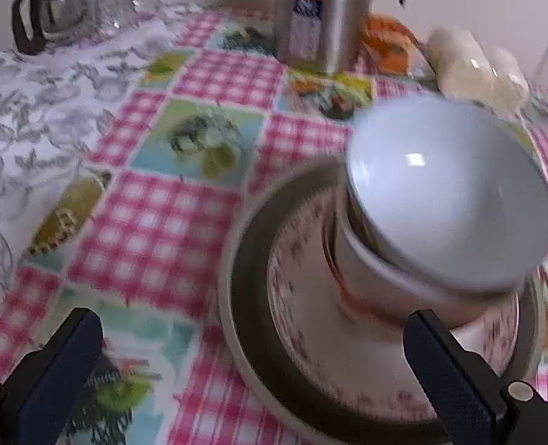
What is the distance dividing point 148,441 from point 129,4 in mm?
549

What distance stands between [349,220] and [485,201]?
8.6 cm

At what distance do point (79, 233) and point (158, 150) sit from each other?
0.116 meters

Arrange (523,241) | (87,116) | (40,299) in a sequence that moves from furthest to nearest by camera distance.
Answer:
(87,116) → (40,299) → (523,241)

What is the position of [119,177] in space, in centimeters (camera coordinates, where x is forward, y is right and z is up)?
(33.3, -14.5, 4.2)

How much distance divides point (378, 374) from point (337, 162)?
0.159 meters

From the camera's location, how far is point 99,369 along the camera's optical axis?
22.5 cm

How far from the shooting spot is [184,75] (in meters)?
0.432

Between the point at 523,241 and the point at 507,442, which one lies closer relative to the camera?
the point at 507,442

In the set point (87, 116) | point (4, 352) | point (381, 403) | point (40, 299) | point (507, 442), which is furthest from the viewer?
point (87, 116)

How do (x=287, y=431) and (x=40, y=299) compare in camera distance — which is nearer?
(x=287, y=431)

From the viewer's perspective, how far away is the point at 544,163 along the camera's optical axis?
406mm

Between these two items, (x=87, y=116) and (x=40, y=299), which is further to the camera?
(x=87, y=116)

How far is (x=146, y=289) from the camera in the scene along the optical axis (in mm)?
271

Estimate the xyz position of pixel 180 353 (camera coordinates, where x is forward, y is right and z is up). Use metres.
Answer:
(0.245, -0.064, -0.092)

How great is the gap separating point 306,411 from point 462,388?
4.81 inches

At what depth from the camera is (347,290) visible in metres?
0.181

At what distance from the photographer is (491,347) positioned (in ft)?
0.699

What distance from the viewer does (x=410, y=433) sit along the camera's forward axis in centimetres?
17.2

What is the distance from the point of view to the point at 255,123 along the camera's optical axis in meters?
0.393

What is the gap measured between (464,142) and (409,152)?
0.036 meters

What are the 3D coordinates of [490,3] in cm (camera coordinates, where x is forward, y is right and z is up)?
(49.6, 38.7, 37.3)

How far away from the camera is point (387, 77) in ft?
1.562
